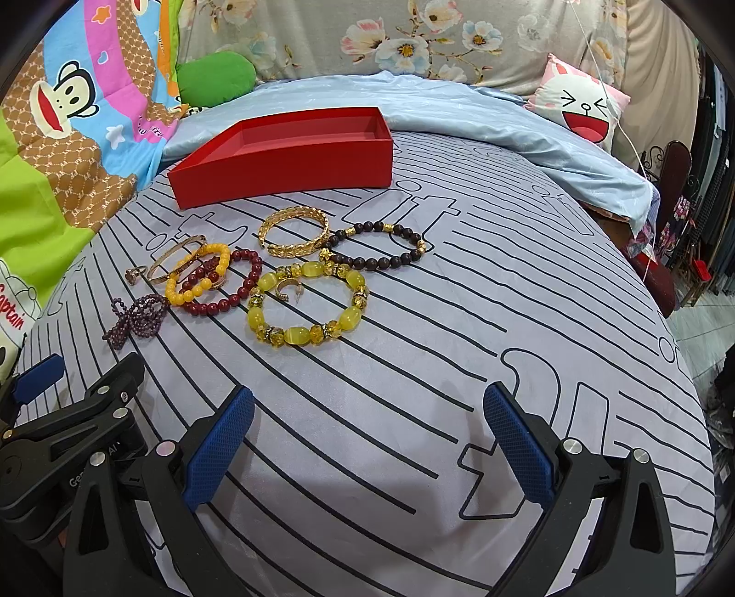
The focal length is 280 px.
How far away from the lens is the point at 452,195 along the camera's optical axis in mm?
261

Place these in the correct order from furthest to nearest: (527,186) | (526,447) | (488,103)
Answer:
1. (488,103)
2. (527,186)
3. (526,447)

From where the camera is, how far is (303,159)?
9.23 inches

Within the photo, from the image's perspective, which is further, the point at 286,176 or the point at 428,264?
the point at 286,176

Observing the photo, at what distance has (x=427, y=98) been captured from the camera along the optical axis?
1.928 feet

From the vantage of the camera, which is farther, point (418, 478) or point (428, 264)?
point (428, 264)

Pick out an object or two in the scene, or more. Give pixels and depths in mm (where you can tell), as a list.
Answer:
- box (285,168): 240 mm
- big yellow stone bracelet (308,306)

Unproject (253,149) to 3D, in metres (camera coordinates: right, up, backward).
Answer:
(-0.190, 0.263, -0.388)

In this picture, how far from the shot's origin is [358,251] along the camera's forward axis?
0.659 feet

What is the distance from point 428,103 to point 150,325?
0.685 m

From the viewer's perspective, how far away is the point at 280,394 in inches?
5.15

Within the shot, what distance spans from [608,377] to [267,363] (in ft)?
0.672

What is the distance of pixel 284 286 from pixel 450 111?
0.540 m

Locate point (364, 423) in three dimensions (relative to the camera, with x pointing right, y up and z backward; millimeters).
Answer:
(-2, -52, -122)

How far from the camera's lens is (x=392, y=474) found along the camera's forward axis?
0.344ft

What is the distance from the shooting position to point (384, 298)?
17.2 cm

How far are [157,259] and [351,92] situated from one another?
0.685 m

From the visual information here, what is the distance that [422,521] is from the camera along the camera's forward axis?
0.293 feet
